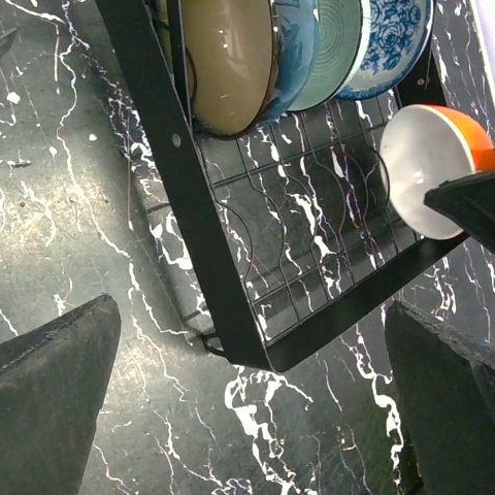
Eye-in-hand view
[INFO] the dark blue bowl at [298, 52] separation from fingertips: 6.5 in
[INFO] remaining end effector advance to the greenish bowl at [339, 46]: 9.4 in
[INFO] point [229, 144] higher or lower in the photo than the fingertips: higher
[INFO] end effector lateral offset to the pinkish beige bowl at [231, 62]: left 0.5 in
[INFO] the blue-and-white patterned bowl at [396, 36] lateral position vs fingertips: right 4.3 in
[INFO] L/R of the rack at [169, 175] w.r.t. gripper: left
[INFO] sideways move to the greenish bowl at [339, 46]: right 2.4 in
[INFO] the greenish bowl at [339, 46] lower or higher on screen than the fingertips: higher
